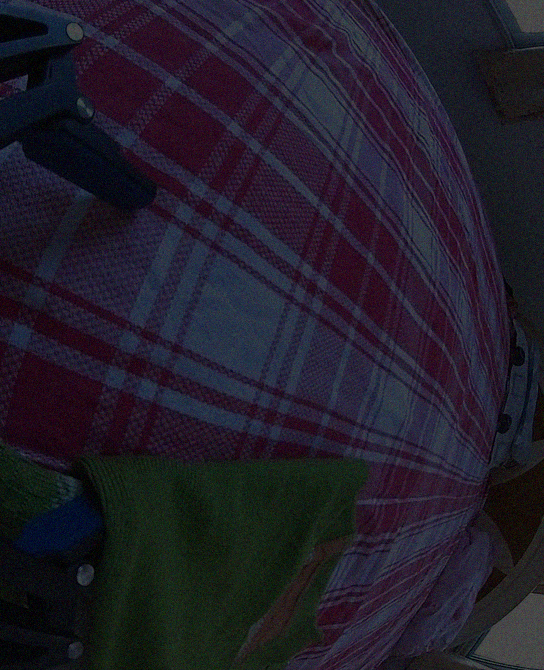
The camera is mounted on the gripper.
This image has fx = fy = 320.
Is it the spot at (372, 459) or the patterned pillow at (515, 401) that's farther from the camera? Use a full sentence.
Between the spot at (372, 459) and the patterned pillow at (515, 401), the more distant from the lens is the patterned pillow at (515, 401).

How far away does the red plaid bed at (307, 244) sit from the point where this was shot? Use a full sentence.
The depth of the red plaid bed at (307, 244) is 6.1 inches.

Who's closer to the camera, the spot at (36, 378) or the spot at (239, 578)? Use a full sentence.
In the comparison between the spot at (36, 378) and the spot at (239, 578), the closer to the camera is the spot at (36, 378).

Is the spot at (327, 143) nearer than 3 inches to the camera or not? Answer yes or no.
no

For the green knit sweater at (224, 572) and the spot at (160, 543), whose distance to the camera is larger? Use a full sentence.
Of the green knit sweater at (224, 572) and the spot at (160, 543), the more remote from the camera is the green knit sweater at (224, 572).

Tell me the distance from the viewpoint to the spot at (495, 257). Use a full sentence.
The camera sees the spot at (495, 257) at a depth of 24.0 inches.

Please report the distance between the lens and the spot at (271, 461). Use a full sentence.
The range from the camera to the spot at (271, 461) is 5.3 inches.

